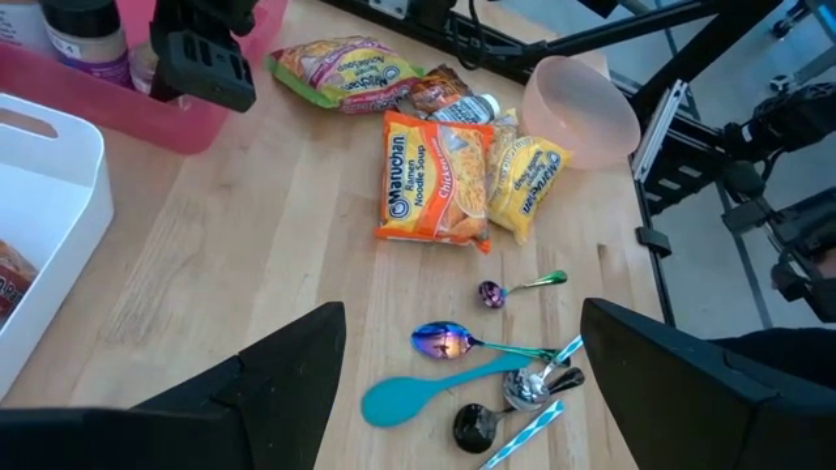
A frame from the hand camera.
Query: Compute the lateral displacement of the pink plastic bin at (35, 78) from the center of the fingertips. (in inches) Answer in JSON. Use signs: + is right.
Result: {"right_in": -12.1}
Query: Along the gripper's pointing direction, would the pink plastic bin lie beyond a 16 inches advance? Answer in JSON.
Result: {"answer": false}
